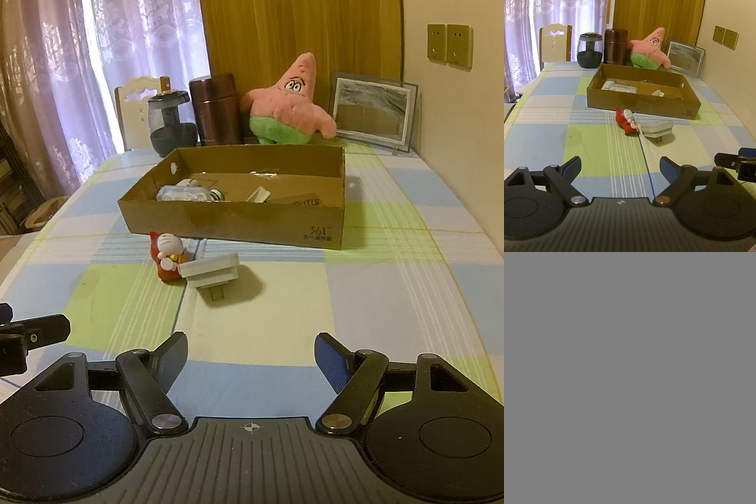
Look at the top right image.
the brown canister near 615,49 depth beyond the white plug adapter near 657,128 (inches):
11
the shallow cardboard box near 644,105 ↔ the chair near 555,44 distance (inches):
47
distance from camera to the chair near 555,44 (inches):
41
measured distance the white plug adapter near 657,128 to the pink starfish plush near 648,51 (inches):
18
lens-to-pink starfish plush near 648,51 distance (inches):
23
